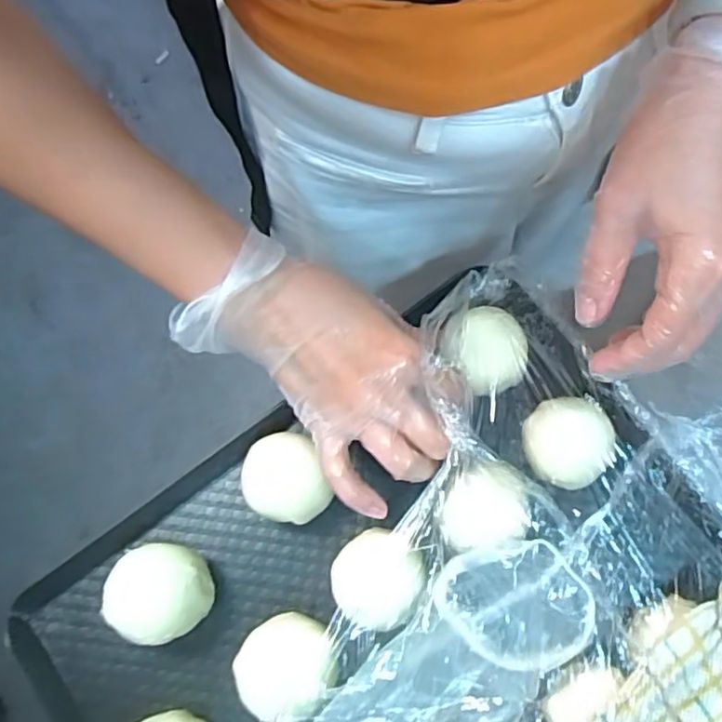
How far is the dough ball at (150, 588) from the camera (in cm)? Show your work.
Edge pixels: (102, 594), (215, 594)
Physical span ≈ 6.0 cm
Span in pixels = 215 - 102 = 113 px
Focal length ≈ 660 px
Depth = focal length * physical span / span in pixels = 660 * 6.0 / 113 = 35.0 cm
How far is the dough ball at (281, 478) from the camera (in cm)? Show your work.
Edge pixels: (289, 430), (289, 523)
Physical span ≈ 5.2 cm
Span in pixels = 523 - 430 = 93 px
Depth = focal length * physical span / span in pixels = 660 * 5.2 / 93 = 36.9 cm
